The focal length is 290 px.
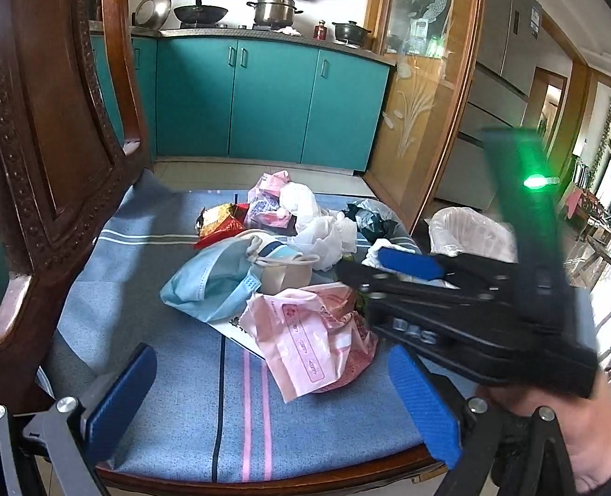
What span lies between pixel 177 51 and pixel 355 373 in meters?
1.551

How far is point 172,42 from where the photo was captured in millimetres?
1040

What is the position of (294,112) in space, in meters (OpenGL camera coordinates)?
(-0.044, 0.738, -1.429)

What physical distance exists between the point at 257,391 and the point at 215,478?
79mm

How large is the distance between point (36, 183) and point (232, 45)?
1.408m

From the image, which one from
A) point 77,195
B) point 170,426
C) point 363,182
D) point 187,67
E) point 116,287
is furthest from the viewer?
point 363,182

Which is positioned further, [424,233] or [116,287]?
[424,233]

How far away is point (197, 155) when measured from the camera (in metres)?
1.468

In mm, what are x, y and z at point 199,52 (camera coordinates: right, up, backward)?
(-494, 1000, -1117)

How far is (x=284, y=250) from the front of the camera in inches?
11.55

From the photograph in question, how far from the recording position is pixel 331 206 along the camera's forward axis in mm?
430

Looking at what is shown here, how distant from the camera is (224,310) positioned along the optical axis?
0.211 m

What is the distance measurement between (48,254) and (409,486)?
0.749m

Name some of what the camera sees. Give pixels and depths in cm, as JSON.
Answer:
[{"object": "red-yellow wrapper", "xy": [221, 220], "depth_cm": 31.7}, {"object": "blue face mask", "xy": [209, 283], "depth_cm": 19.8}, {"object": "pink plastic bag", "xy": [306, 339], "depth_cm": 19.3}, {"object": "wooden chair seat", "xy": [200, 413], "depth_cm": 17.3}]

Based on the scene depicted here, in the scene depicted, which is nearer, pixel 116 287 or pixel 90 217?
pixel 90 217

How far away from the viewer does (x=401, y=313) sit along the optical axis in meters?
0.118

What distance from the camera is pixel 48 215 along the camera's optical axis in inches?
5.66

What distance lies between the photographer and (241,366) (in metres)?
0.212
